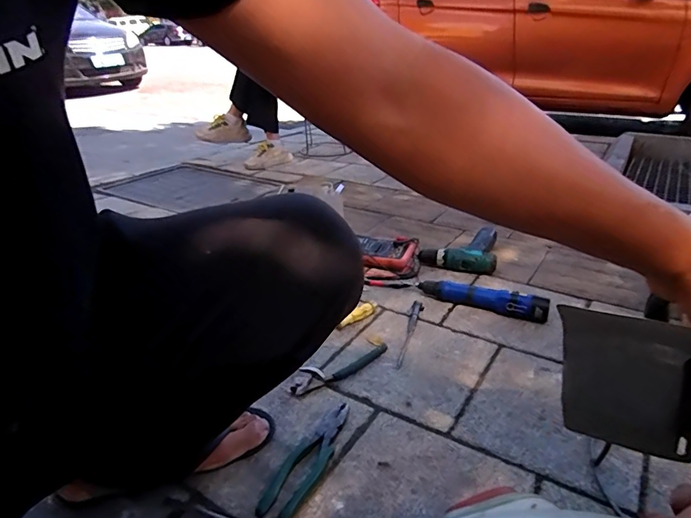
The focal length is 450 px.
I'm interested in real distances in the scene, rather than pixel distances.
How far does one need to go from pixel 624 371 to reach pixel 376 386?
431mm

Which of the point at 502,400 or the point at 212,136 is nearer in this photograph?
the point at 502,400

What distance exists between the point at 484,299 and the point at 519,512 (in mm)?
633

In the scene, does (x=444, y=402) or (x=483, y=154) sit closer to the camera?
(x=483, y=154)

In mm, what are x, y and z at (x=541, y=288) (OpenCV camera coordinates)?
(442, 66, 990)

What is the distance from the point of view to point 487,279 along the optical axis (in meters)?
1.05

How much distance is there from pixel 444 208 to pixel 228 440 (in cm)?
105.0

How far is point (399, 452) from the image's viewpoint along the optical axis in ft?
2.10

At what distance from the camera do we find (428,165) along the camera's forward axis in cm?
30.5

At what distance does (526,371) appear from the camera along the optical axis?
76.1 centimetres

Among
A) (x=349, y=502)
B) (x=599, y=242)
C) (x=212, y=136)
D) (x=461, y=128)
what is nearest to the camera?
(x=461, y=128)

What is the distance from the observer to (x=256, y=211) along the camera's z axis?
0.41 metres

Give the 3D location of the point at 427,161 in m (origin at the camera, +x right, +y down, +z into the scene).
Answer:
(0.056, -0.066, 0.303)

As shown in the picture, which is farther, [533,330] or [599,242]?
[533,330]

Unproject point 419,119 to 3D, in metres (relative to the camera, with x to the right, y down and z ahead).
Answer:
(0.048, -0.090, 0.288)

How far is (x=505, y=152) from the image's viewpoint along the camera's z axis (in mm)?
288

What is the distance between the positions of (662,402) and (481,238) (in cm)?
81.2

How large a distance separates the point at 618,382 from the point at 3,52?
47.6 cm

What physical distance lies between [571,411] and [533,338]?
0.39 m

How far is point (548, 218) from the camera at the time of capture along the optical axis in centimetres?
31.2

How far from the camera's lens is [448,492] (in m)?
0.58

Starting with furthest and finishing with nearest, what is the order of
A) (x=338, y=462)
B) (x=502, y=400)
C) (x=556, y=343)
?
(x=556, y=343) → (x=502, y=400) → (x=338, y=462)

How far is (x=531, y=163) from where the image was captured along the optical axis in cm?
29.0
